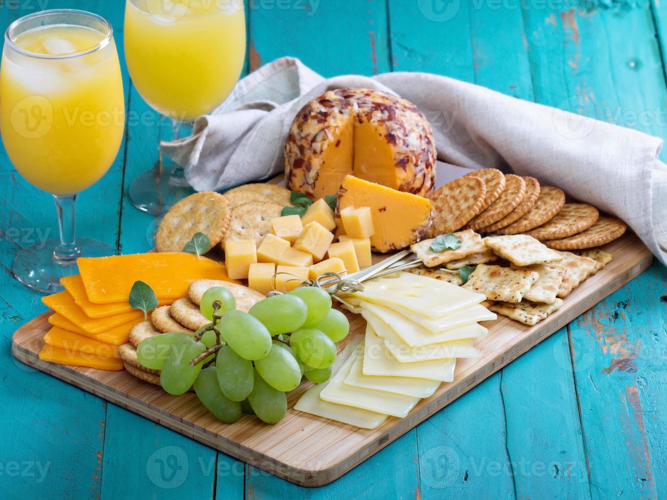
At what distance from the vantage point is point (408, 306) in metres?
1.92

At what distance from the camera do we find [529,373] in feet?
6.54

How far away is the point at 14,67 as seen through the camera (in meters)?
1.98

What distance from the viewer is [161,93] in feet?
7.87

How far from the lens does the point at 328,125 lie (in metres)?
2.37

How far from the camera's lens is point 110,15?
10.3 feet

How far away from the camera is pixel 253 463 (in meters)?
1.75

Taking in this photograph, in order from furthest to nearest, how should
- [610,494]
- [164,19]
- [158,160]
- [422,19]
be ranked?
[422,19] > [158,160] > [164,19] > [610,494]

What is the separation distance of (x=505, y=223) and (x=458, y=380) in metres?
0.56

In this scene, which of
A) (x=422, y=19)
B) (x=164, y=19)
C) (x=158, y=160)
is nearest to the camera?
(x=164, y=19)

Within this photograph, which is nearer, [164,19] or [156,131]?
[164,19]

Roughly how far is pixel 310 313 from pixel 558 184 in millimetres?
965

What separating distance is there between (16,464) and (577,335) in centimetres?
126

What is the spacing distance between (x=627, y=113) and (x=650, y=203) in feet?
2.23

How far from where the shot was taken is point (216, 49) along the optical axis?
235 centimetres

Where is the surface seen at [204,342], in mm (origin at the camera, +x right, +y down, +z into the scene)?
(-257, 185, 1791)

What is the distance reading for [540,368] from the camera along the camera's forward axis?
2.01m

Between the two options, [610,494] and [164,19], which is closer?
[610,494]

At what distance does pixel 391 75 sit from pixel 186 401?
1332 millimetres

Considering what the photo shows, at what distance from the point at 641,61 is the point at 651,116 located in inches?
12.2

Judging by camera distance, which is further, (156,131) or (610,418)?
(156,131)

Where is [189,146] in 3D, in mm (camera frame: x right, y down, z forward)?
(-405, -292, 2528)

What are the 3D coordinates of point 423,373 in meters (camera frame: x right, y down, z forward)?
(0.18, 0.25, 1.83)
